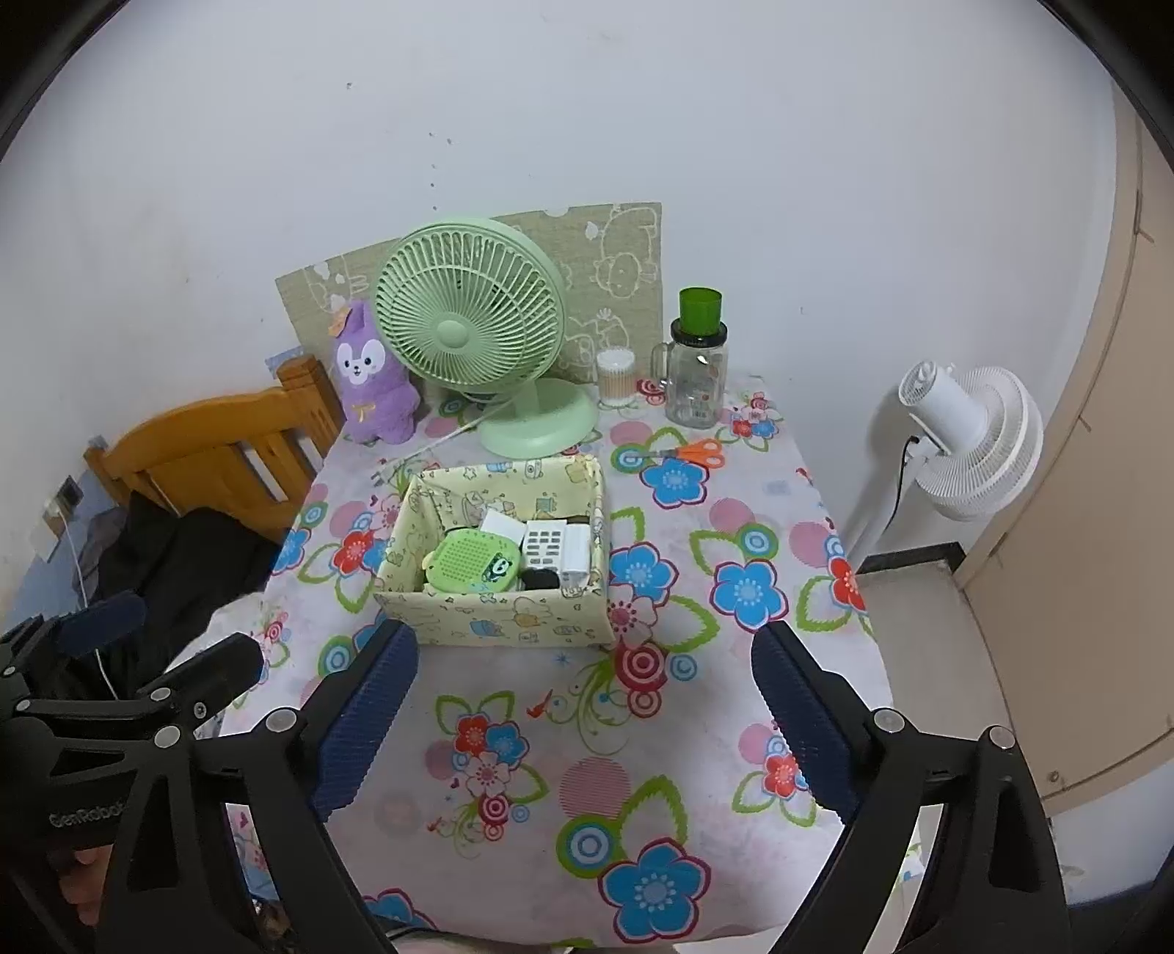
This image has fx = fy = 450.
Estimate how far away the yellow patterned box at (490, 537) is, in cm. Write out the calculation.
Actual size ≈ 17.8 cm
Edges: (487, 464), (495, 645)
Apparent size = sqrt((495 - 487)^2 + (645 - 464)^2) = 181 px
Depth = focal length * actual size / apparent size = 450 * 17.8 / 181 = 44.3 cm
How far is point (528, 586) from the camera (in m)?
0.423
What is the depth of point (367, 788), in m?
0.320
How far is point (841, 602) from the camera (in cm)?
40.4
